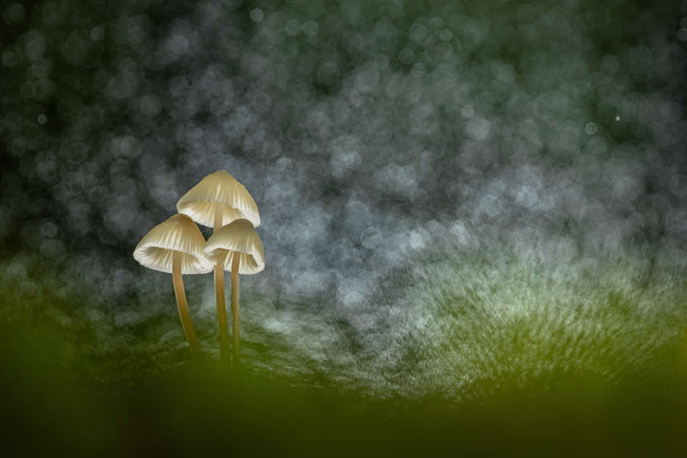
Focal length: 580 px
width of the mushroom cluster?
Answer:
Approx. 34 millimetres.
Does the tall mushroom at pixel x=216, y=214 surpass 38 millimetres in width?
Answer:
No.
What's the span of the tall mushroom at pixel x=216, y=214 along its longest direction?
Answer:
Approx. 50 millimetres.
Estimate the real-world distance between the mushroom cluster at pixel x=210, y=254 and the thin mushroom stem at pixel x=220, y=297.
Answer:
Approx. 12 millimetres.
